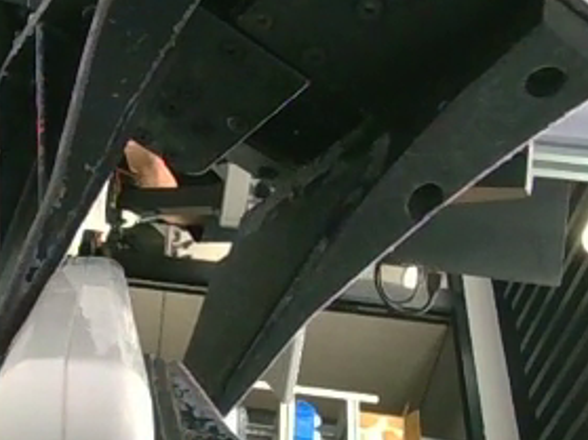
Quick one: the spot at pixel (279,306) nearer the lens than the spot at pixel (563,373)? Write 1 for yes and 0 for no.
1
Quick one: the spot at pixel (536,278) nearer the lens than the spot at pixel (384,158)? Write 1 for yes and 0 for no.
0
Quick one: the spot at pixel (112,363) nearer the lens than the spot at pixel (468,420)? Write 1 for yes and 0 for no.
1
From the camera, how far is the spot at pixel (521,422)?
Approximately 481.2 centimeters
Judging from the image, how far is the spot at pixel (563,373) from the spot at pixel (112,363)?
Approximately 470.7 centimeters
Can you measure the spot at pixel (536,278) to the spot at pixel (279,306)?
Approximately 95.4 centimeters
Length of the straight line joining the spot at pixel (521,422) and the spot at pixel (468,420)?
Approximately 25.1 centimeters
